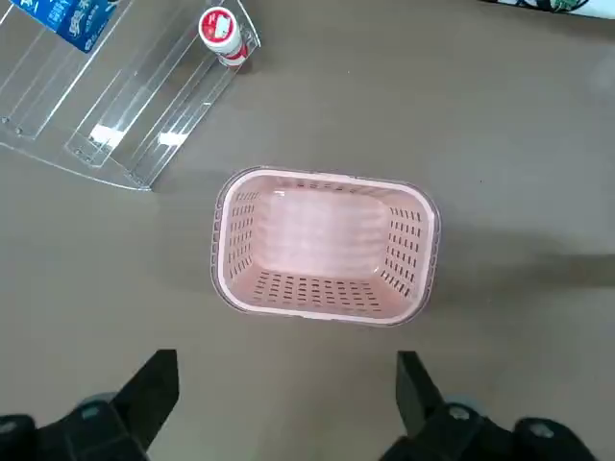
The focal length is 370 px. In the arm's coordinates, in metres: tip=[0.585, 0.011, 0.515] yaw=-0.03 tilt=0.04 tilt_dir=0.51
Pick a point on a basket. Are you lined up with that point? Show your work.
Basket: pixel (327, 179)
Where the gripper would land: (298, 234)
Offset right in the image ≈ 0.040 m
Offset up in the image ≈ 0.090 m
Image right, in the arm's axes = (cos(yaw), sin(yaw)) = (cos(-0.03), sin(-0.03)) = (1.000, -0.030)
Image up, in the arm's axes = (-sin(yaw), cos(yaw)) = (0.030, 1.000)
Move = offset right × image right + offset up × image up = 0.040 × (1.000, -0.030) + 0.090 × (0.030, 1.000) = (0.043, 0.089) m
Target = tip + move = (0.585, 0.011) + (0.043, 0.089) = (0.628, 0.100) m
Length of the move = √(0.043² + 0.089²) = 0.099 m
Lined up (within 0.02 m)? 0.099 ≥ 0.02, so no
